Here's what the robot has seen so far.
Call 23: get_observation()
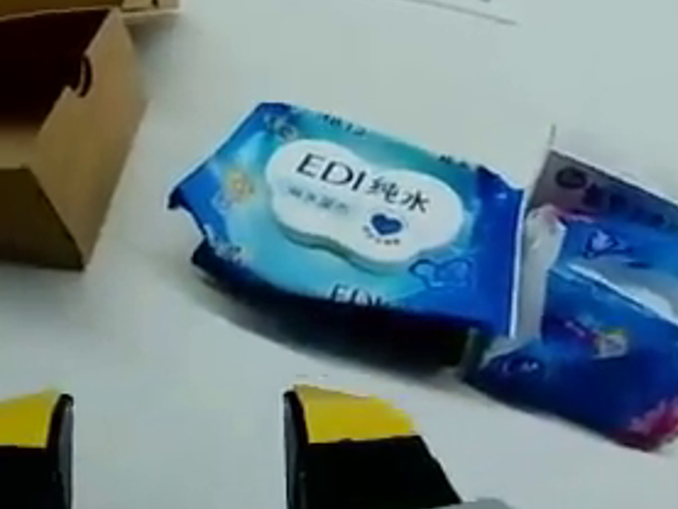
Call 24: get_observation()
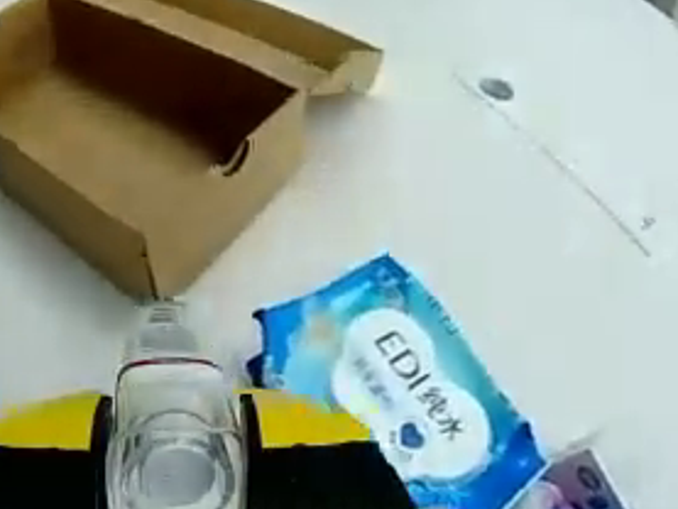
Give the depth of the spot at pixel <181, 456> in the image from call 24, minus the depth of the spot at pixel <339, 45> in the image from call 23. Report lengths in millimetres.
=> -322 mm
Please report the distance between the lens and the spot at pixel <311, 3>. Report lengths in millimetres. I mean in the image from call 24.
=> 565 mm
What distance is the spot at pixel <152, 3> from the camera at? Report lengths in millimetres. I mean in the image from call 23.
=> 356 mm
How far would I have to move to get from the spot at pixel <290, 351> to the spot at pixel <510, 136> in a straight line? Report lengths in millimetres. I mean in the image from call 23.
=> 221 mm
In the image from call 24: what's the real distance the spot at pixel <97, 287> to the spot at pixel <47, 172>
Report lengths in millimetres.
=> 91 mm
